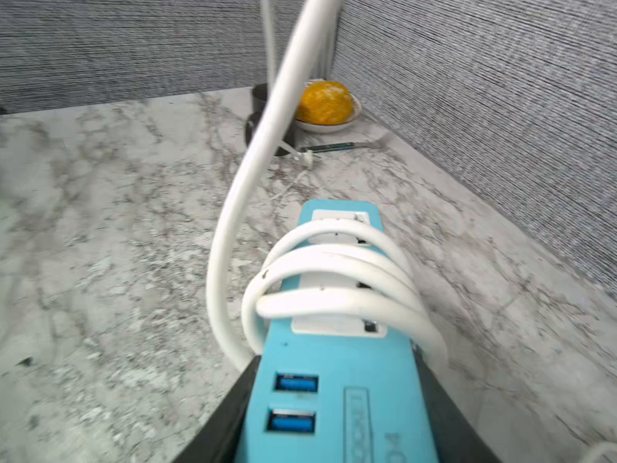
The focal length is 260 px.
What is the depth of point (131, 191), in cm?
40.7
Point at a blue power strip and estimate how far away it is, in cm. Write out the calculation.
Position in the image: (337, 406)
Opposite edges: (252, 390), (421, 390)
Size in pixels = 421 - 252 = 169 px
Real size ≈ 4.7 cm
Depth = focal length · real size / size in pixels = 260 · 4.7 / 169 = 7.2 cm
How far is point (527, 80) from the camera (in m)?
0.406
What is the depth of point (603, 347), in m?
0.339
